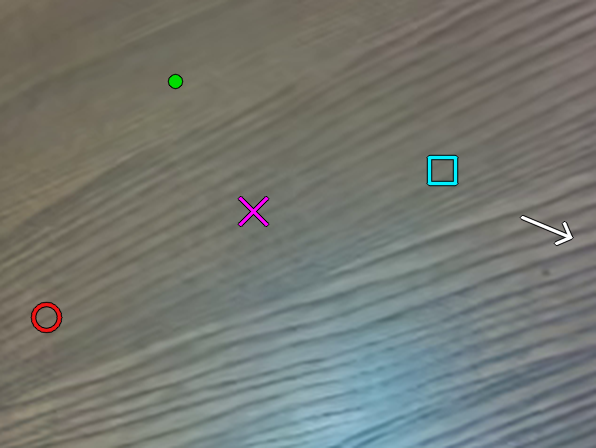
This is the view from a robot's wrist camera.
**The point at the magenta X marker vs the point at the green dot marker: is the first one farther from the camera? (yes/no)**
No

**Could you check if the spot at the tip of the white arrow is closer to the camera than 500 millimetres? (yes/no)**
Yes

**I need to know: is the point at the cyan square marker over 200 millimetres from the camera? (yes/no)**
Yes

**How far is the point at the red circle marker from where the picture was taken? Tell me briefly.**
312 millimetres, roughly.

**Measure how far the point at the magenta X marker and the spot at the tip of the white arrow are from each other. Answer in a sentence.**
I'd say 143 millimetres.

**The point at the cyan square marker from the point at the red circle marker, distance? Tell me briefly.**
~218 millimetres

